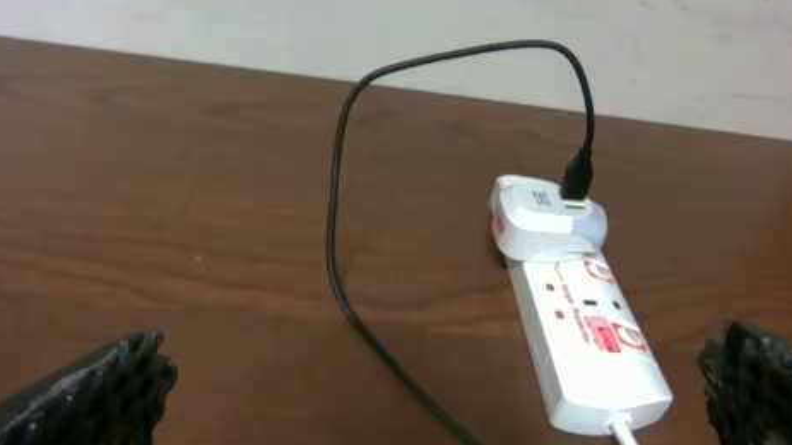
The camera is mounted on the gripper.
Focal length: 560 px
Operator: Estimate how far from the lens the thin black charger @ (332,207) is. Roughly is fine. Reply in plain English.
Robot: About 0.39 m.
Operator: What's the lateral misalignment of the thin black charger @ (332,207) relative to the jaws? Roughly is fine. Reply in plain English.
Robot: My estimate is 0.07 m to the left.
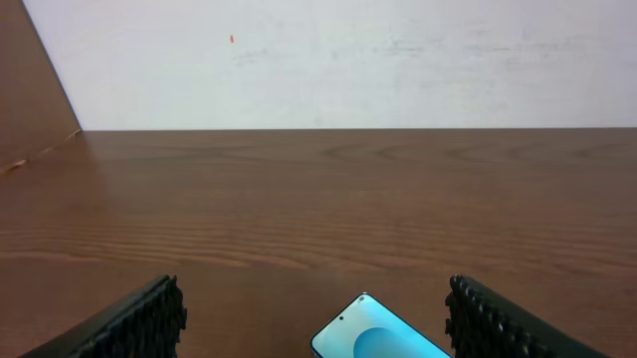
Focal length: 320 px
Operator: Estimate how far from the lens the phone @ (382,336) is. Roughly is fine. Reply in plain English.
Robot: About 0.25 m.
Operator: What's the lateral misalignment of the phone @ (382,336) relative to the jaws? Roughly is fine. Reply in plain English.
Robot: My estimate is 0.05 m to the right.
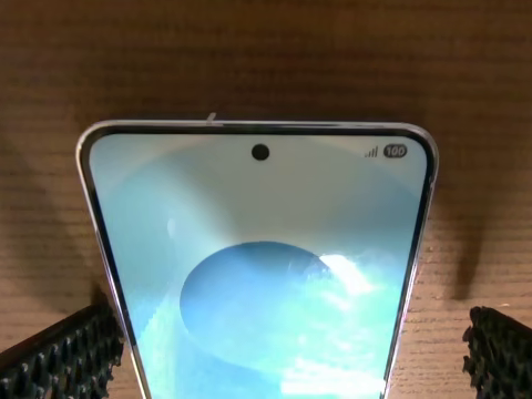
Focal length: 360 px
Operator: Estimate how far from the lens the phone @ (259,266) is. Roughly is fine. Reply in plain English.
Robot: About 0.08 m.
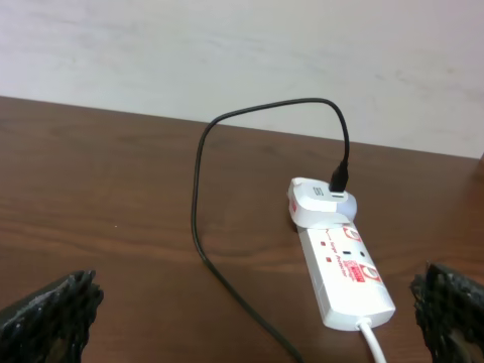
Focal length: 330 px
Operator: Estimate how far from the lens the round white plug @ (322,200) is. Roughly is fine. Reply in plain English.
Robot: About 0.34 m.
